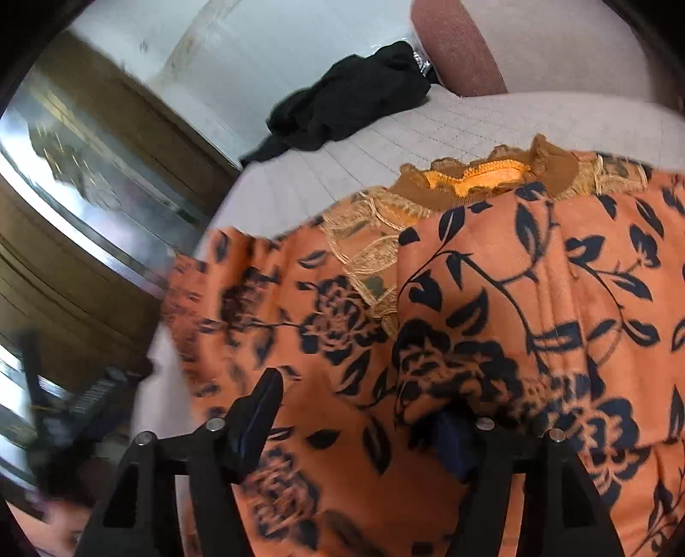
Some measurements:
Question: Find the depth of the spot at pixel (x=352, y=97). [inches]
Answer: 12.7

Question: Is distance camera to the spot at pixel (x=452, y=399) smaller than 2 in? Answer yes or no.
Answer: no

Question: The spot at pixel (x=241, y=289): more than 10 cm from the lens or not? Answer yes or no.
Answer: yes

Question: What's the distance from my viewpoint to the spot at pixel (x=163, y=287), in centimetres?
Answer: 75.7

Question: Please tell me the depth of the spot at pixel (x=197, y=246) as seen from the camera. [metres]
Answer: 0.853

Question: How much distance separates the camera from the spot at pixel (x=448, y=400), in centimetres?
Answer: 8.3

